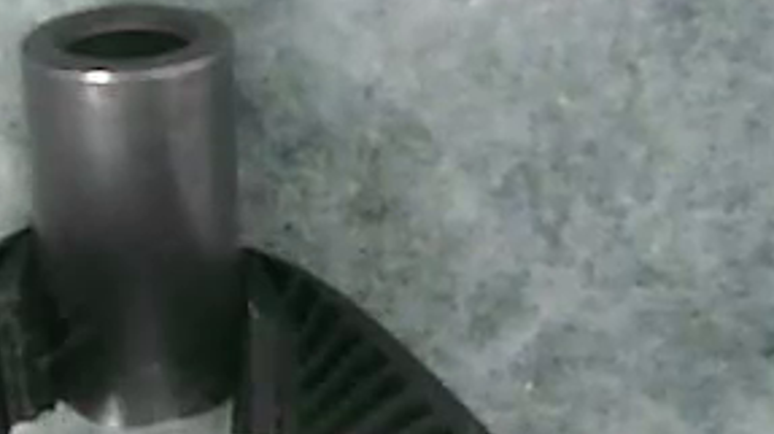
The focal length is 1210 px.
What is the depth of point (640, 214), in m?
0.125
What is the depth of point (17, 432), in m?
0.125
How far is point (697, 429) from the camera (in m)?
0.131
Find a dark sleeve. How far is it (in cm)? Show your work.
Pixel: (130, 206)
Edges: (124, 6), (148, 424)
Size in the image = sqrt((148 - 124)**2 + (424 - 6)**2) = 419 px
Real size ~ 3.8 cm
Depth = focal length * real size / size in the image = 1210 * 3.8 / 419 = 11.0 cm
